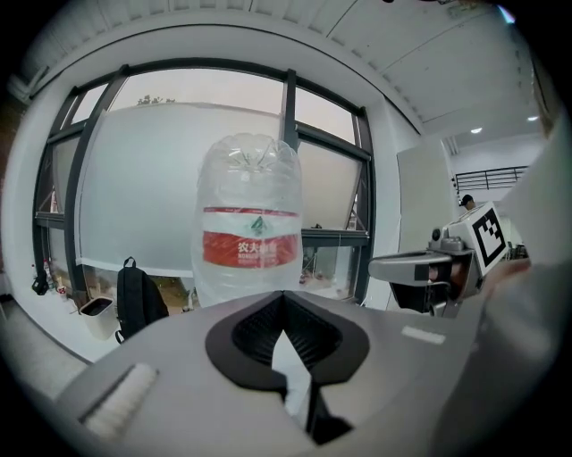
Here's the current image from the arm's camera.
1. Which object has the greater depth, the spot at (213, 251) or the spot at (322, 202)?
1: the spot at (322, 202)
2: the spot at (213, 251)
1
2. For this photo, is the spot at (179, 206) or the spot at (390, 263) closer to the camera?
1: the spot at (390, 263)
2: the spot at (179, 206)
1
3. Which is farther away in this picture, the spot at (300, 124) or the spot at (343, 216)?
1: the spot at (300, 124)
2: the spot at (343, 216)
2
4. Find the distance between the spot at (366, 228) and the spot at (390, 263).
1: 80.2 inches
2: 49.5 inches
2
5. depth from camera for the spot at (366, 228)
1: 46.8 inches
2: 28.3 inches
1
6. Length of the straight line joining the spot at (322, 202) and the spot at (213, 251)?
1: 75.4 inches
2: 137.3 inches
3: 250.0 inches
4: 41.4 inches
4
